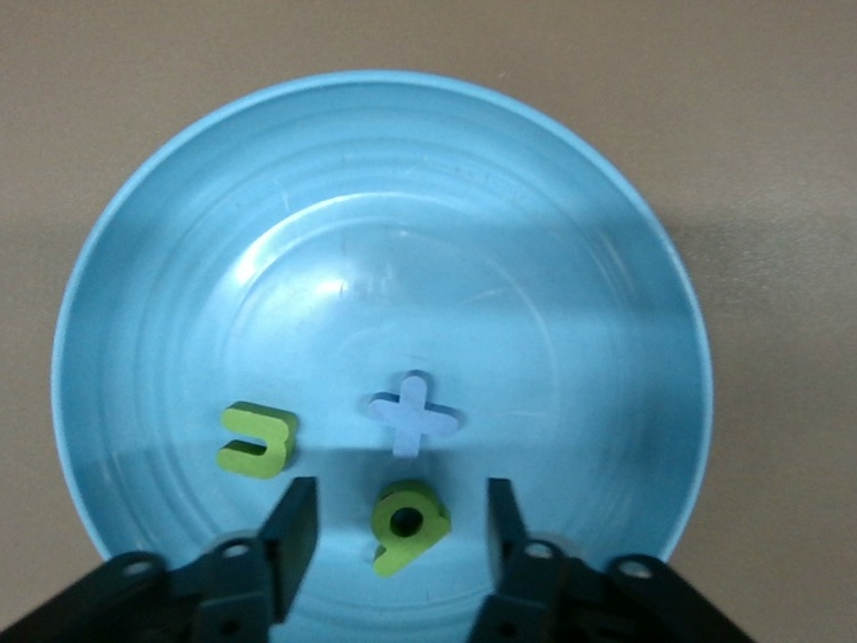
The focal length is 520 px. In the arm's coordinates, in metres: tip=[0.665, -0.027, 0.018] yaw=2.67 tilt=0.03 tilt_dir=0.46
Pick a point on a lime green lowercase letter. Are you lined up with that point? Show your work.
Lime green lowercase letter: at (409, 527)
Going straight down, the gripper lands at: (402, 507)
Gap right in the image ≈ 0.001 m
Gap up in the image ≈ -0.008 m
Image right, in the arm's axes = (cos(yaw), sin(yaw)) = (cos(2.67), sin(2.67)) = (-0.891, 0.454)
Image up, in the arm's axes = (-sin(yaw), cos(yaw)) = (-0.454, -0.891)
Move = gap right · image right + gap up · image up = 0.001 · (-0.891, 0.454) + (-0.008) · (-0.454, -0.891) = (0.003, 0.008) m
Target = tip + move = (0.665, -0.027) + (0.003, 0.008) = (0.668, -0.019) m
Length of the move = √(0.003² + 0.008²) = 0.009 m
Lined up (within 0.02 m)? 0.009 < 0.02, so yes
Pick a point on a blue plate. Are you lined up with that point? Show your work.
Blue plate: at (390, 176)
Going straight down, the gripper lands at: (402, 507)
Gap right in the image ≈ -0.002 m
Gap up in the image ≈ 0.109 m
Image right, in the arm's axes = (cos(yaw), sin(yaw)) = (cos(2.67), sin(2.67)) = (-0.891, 0.454)
Image up, in the arm's axes = (-sin(yaw), cos(yaw)) = (-0.454, -0.891)
Move = gap right · image right + gap up · image up = -0.002 · (-0.891, 0.454) + 0.109 · (-0.454, -0.891) = (-0.048, -0.098) m
Target = tip + move = (0.665, -0.027) + (-0.048, -0.098) = (0.617, -0.125) m
Length of the move = √((-0.048)² + (-0.098)²) = 0.109 m
Lined up (within 0.02 m)? 0.109 ≥ 0.02, so no
